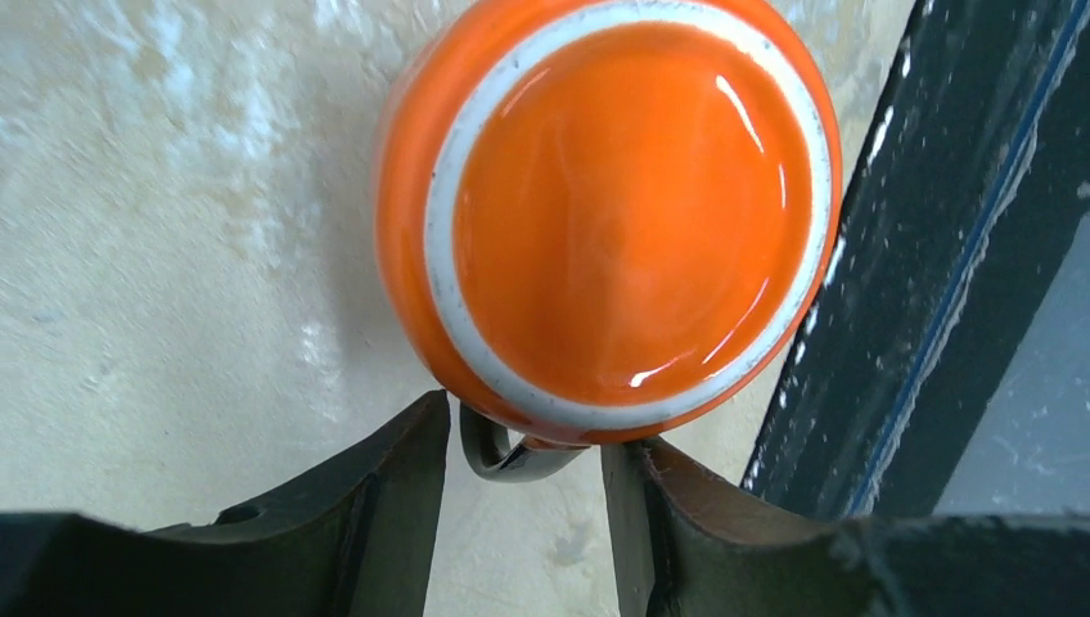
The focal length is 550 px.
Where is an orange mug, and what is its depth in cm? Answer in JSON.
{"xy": [607, 179], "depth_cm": 8.6}
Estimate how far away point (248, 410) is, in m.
0.167
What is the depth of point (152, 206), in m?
0.141
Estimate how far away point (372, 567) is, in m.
0.080
